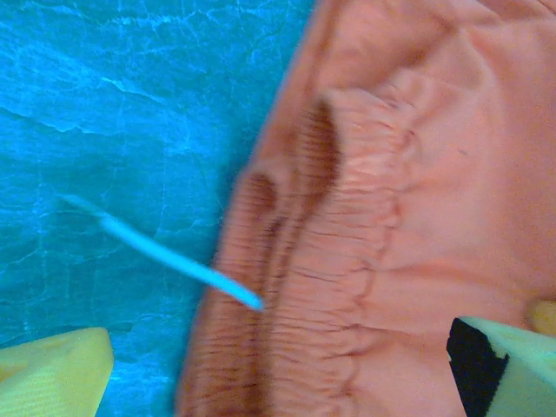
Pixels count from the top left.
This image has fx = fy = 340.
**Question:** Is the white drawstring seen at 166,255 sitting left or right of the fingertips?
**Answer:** Left

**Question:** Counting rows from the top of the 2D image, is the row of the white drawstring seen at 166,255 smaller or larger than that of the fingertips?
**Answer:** Smaller

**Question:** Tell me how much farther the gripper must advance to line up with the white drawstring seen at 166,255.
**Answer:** Around 5.6 cm

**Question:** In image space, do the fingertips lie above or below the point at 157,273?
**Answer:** Below

